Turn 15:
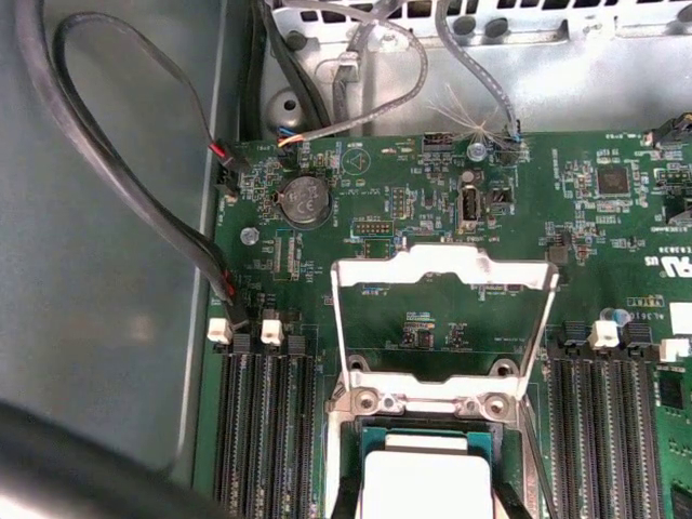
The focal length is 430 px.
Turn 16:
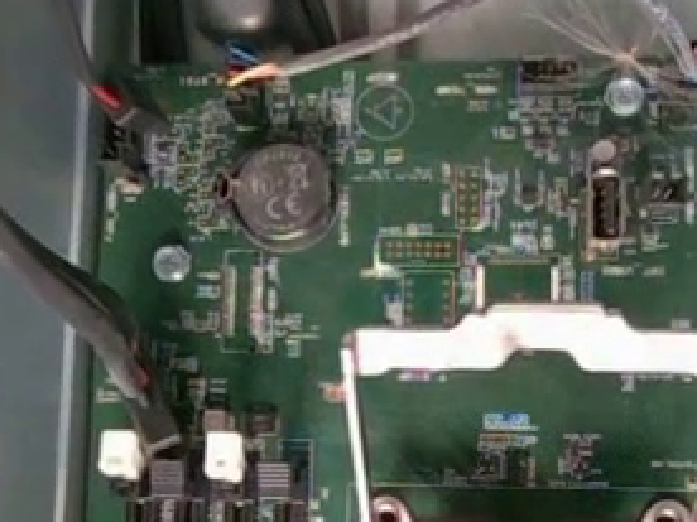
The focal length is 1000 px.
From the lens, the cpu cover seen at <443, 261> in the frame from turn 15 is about 11.4cm away.
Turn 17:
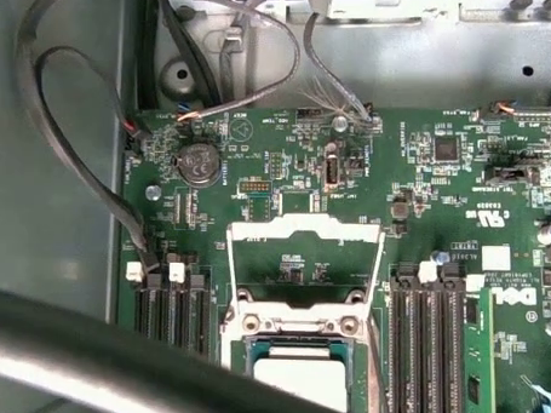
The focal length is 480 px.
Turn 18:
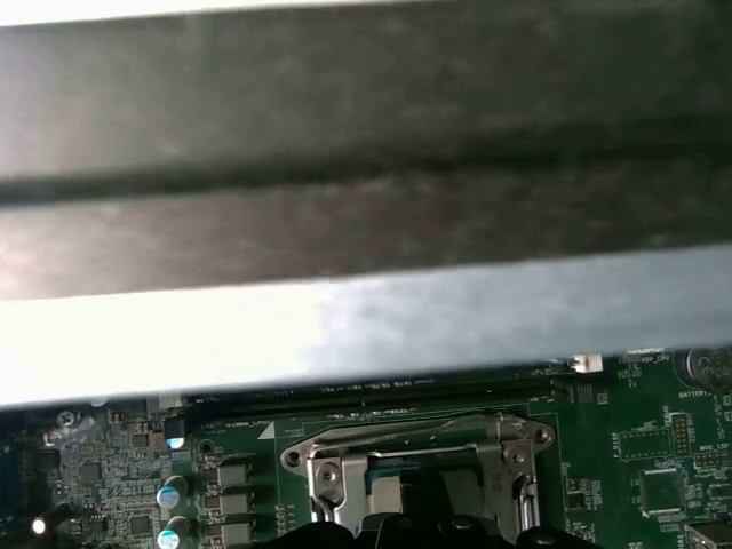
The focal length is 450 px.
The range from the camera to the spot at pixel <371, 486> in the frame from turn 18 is 16.2cm.
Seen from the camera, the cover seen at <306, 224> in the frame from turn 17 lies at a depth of 23.6cm.
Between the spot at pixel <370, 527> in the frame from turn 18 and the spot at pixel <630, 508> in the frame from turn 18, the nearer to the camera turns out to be the spot at pixel <370, 527> in the frame from turn 18.
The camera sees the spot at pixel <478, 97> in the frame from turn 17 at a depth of 26.2cm.
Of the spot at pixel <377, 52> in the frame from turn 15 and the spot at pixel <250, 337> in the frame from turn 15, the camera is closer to the spot at pixel <250, 337> in the frame from turn 15.
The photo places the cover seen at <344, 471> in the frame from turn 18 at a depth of 16.2cm.
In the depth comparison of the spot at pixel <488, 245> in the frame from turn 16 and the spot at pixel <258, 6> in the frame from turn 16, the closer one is the spot at pixel <488, 245> in the frame from turn 16.
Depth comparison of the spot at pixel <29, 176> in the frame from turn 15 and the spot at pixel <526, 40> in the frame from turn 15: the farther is the spot at pixel <526, 40> in the frame from turn 15.
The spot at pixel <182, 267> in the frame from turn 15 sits 16.4cm from the camera.
